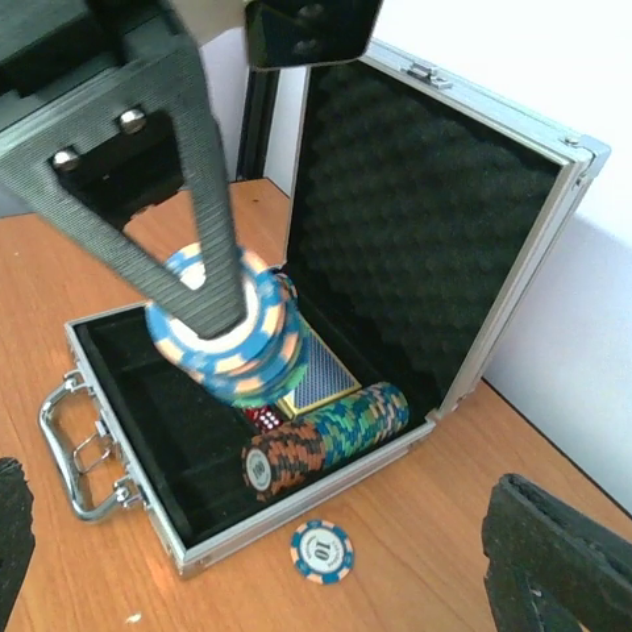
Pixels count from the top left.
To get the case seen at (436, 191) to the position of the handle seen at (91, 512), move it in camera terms 206 millimetres to the left, 192 millimetres down and 2 millimetres back.
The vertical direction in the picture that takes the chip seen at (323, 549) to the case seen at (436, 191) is up.
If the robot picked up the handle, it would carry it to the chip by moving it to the right in the frame.
